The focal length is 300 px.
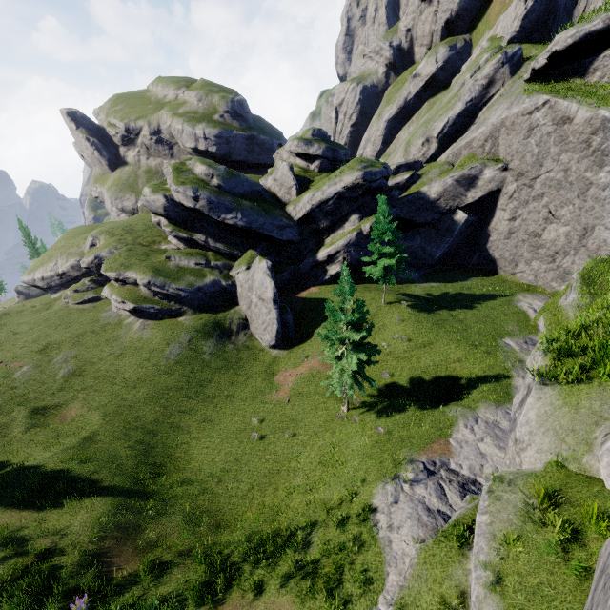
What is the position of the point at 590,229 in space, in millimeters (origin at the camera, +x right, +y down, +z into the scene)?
(24875, -6603, 26578)

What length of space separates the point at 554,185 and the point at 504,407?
77.1ft

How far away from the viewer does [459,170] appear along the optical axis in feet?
112

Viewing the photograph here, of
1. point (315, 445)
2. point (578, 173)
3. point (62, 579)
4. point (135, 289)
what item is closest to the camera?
point (62, 579)

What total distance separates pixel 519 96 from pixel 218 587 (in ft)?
152

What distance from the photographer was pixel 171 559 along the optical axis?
14.8 metres

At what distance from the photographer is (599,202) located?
25438mm

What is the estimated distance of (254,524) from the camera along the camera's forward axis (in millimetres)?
16469

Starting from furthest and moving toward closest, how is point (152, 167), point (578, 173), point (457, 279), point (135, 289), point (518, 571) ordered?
point (152, 167) > point (457, 279) > point (135, 289) > point (578, 173) > point (518, 571)

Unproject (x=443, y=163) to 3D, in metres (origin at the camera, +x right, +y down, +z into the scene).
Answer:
(17.42, -17.78, 38.31)

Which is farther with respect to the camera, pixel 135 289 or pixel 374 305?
pixel 135 289

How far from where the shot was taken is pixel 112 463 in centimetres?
2000

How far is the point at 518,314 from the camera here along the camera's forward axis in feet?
92.9

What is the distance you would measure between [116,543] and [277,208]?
32234 millimetres

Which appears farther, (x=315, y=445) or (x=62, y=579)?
(x=315, y=445)

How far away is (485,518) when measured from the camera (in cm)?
956

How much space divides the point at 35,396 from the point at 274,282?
22159 millimetres

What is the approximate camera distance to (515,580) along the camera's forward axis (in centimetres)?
786

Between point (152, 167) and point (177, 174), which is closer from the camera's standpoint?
point (177, 174)

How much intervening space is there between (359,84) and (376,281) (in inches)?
1971

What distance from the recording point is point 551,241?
30484mm

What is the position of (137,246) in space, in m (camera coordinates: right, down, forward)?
(-20.67, -7.24, 37.69)

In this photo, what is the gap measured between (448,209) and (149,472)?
38893mm
